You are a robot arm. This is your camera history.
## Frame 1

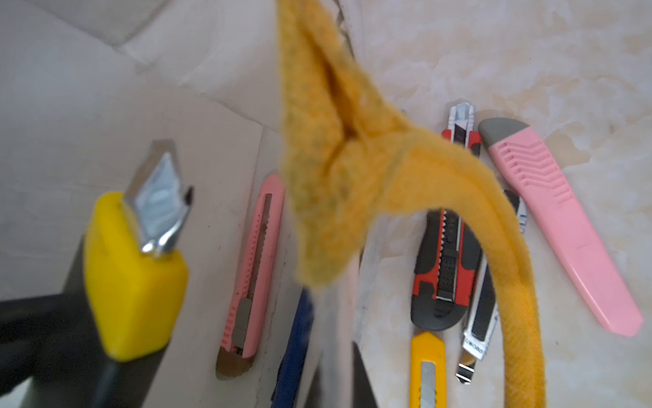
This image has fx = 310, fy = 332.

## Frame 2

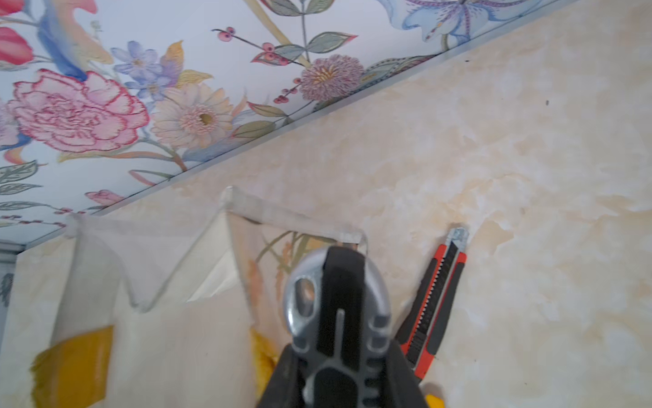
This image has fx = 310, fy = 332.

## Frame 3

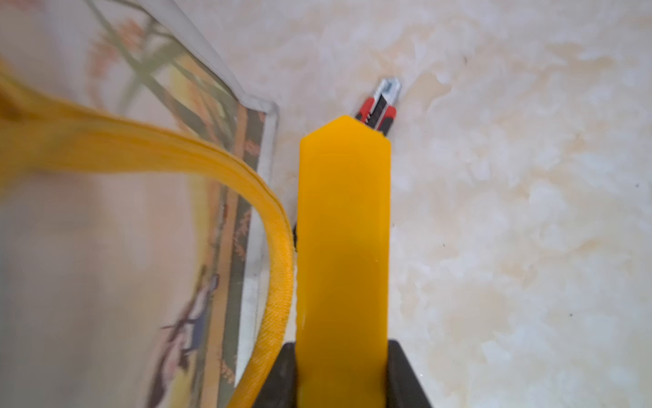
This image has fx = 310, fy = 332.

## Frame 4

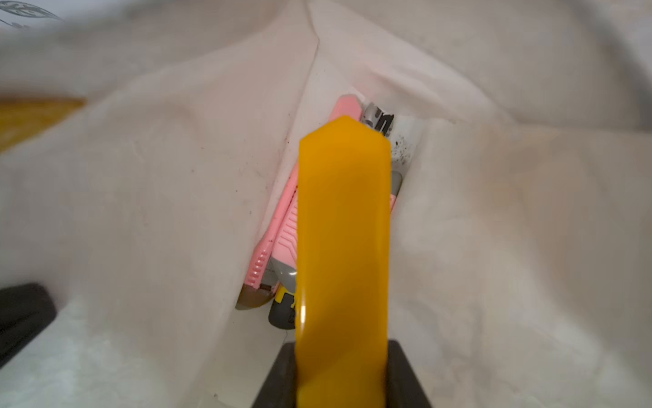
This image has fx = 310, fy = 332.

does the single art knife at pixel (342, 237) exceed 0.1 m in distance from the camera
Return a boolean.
false
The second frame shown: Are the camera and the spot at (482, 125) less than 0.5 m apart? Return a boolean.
true
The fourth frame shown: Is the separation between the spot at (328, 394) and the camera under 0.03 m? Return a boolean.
false
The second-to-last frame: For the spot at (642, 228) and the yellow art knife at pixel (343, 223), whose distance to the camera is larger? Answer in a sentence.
The spot at (642, 228) is further away.
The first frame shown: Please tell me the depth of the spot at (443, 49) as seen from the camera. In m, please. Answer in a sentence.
It's about 0.254 m away.
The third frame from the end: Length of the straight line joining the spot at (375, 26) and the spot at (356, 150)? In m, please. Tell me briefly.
Somewhere around 0.139 m.
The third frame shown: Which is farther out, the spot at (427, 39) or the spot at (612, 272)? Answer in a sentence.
The spot at (427, 39) is further away.
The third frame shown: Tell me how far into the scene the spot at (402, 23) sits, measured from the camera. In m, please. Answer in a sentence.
It's 0.277 m away.
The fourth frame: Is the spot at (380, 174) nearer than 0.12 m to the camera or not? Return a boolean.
true
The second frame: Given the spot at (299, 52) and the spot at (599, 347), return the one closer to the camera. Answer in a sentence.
The closer one is the spot at (599, 347).
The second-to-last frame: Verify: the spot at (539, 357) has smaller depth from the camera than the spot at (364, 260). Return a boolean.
false
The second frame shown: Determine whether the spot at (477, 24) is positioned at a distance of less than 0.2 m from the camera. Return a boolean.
false
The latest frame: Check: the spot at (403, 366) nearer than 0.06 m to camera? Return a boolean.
false
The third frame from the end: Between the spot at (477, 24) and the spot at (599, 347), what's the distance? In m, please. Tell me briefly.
About 0.354 m apart.
